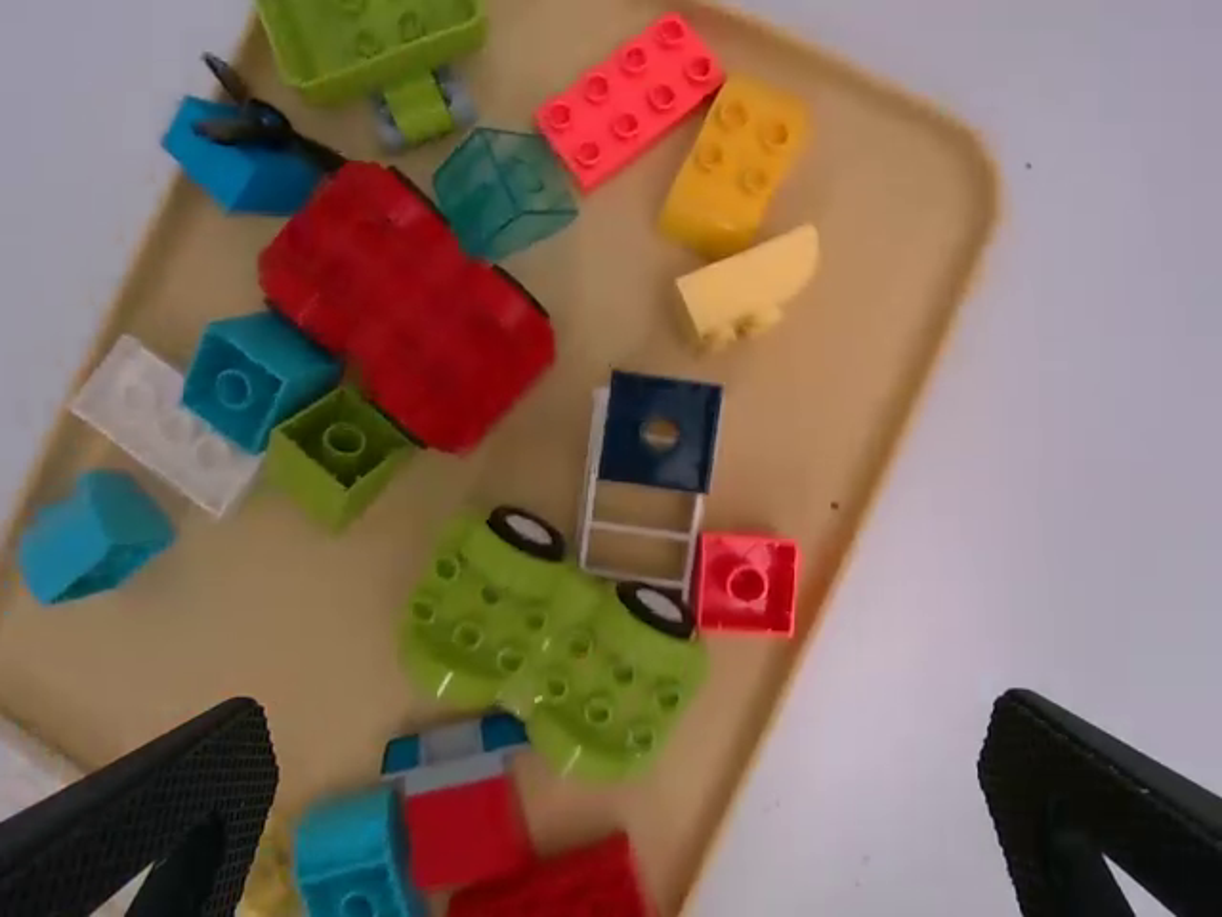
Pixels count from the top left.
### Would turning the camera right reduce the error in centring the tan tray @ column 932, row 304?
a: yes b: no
a

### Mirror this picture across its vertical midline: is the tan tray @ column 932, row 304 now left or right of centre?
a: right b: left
b

